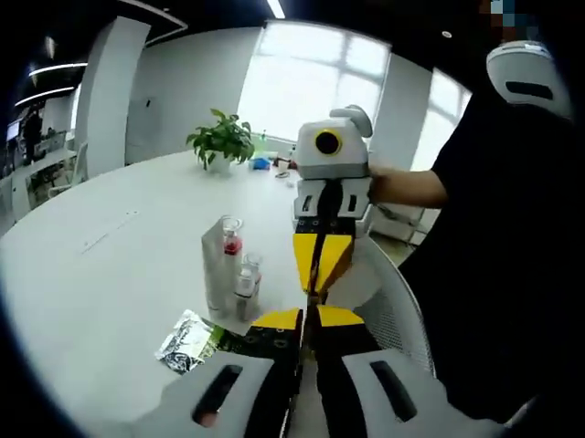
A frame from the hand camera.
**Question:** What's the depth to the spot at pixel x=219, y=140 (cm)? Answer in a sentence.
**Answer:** The camera is separated from the spot at pixel x=219, y=140 by 88.1 centimetres.

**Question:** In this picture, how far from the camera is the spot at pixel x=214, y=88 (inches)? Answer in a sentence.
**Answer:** Seen from the camera, the spot at pixel x=214, y=88 lies at a depth of 80.2 inches.

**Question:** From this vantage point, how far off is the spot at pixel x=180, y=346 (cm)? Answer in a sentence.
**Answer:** From the viewpoint of this photo, the spot at pixel x=180, y=346 is 21.6 centimetres away.

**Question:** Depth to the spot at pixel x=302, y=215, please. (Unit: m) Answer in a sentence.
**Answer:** Looking through the camera, the spot at pixel x=302, y=215 is about 0.179 metres away.

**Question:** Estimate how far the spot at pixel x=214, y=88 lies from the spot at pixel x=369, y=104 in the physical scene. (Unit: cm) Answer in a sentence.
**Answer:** From the spot at pixel x=369, y=104 to the spot at pixel x=214, y=88 it is 208.8 centimetres.

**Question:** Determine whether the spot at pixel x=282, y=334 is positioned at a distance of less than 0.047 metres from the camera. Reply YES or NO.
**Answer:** NO

